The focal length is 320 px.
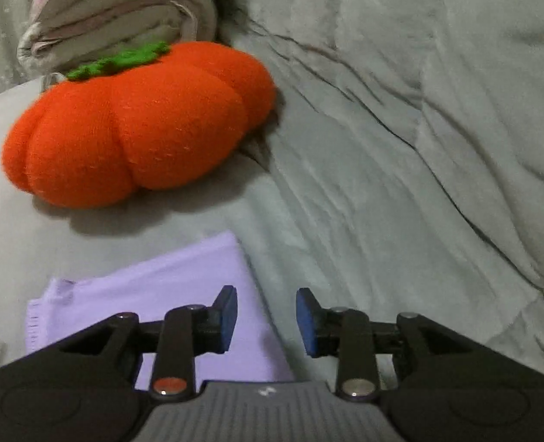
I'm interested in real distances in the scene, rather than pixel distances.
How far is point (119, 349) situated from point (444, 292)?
0.564 ft

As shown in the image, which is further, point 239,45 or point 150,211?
point 239,45

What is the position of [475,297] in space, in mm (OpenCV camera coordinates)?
(117, 44, 154)

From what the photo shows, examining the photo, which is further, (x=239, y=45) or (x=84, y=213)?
(x=239, y=45)

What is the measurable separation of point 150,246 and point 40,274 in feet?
0.412

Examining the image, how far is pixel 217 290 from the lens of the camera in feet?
0.699

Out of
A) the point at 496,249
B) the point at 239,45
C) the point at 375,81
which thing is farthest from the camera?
the point at 239,45

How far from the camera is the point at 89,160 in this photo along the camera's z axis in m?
0.257

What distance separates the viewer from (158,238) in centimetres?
27.9

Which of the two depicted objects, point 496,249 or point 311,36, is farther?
point 311,36

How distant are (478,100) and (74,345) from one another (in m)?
0.213

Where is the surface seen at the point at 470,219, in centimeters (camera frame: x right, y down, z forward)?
(12.5, 0.0, 17.4)

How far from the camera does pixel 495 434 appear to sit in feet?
0.115

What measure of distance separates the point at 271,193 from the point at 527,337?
9.45 inches

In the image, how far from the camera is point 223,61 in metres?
0.314

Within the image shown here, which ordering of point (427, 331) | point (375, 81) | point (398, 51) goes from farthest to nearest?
point (375, 81)
point (398, 51)
point (427, 331)

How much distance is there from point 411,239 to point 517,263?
0.073 m

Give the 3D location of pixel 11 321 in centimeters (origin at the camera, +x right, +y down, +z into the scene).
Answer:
(-24.0, 9.5, 21.3)

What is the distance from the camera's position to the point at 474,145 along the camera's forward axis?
160 mm

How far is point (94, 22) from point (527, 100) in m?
0.816

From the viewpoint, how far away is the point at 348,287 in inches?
8.38

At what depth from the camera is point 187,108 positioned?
0.882 feet

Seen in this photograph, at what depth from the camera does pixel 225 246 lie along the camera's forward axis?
23.8 centimetres
